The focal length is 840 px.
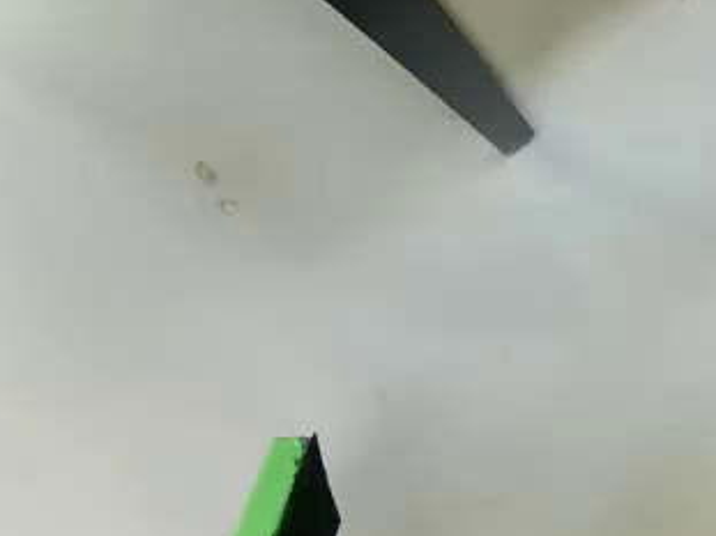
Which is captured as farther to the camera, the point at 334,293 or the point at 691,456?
the point at 334,293

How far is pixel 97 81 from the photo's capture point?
0.929 feet

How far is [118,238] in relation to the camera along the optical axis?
27.9cm

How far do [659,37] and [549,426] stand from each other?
117mm

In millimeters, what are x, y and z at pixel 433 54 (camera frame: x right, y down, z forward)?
(14, -39, 148)

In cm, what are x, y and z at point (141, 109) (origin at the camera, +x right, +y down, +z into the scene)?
(-7.5, -5.3, 27.7)

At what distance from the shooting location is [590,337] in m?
0.228

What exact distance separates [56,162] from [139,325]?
68mm

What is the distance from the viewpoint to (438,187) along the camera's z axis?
0.243m

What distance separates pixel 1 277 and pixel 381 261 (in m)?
0.149

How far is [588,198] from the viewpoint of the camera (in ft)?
0.752

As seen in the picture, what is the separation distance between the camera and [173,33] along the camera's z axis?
0.898ft

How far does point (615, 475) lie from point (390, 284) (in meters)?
0.086

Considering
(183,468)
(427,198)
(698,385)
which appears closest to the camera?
(698,385)

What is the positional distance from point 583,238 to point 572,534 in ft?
0.283

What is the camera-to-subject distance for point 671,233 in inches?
8.71

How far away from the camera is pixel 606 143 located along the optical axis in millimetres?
227

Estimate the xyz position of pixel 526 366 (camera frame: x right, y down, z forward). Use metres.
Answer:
(0.047, 0.029, 0.234)

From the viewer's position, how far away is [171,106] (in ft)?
0.895

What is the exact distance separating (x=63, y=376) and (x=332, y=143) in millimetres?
128

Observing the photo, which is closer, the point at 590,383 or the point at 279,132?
the point at 590,383

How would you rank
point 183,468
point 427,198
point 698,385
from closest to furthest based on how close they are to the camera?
point 698,385 → point 427,198 → point 183,468

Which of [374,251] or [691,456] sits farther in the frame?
[374,251]
